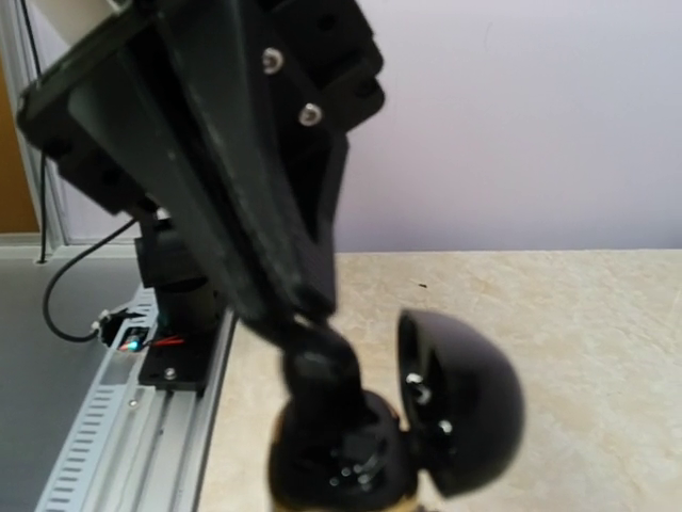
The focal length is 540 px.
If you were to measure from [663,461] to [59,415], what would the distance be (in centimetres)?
55.8

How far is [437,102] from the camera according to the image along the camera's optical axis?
0.702 m

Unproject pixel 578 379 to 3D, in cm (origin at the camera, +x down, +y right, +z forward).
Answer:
(12.6, 24.8, 52.2)

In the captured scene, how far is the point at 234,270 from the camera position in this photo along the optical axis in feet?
0.333

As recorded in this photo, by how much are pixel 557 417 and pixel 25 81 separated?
75.4 centimetres

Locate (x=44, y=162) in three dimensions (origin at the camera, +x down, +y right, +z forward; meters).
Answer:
(-0.128, -0.398, 0.685)

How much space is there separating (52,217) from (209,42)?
29.03 inches

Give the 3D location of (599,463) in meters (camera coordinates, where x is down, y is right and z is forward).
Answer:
(0.179, 0.229, 0.427)

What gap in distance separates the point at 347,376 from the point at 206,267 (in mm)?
35

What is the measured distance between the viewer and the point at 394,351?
0.565 m

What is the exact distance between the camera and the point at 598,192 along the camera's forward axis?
0.772 meters

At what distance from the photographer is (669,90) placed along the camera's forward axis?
0.696 m

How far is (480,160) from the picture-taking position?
0.743 meters

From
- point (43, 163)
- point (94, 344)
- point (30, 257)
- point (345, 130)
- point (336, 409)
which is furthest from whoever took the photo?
point (30, 257)

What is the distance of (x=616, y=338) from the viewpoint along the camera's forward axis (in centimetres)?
57.8

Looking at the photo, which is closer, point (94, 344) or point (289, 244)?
point (289, 244)

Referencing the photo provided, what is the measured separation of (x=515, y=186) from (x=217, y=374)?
49.5 cm

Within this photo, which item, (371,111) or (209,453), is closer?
(371,111)

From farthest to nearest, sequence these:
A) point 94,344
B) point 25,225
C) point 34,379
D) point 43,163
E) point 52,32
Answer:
point 25,225 > point 43,163 > point 52,32 > point 94,344 > point 34,379

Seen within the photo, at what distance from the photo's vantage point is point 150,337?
1.926ft

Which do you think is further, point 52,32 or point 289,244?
point 52,32

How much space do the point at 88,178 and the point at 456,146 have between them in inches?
25.36

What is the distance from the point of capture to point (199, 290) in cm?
55.2
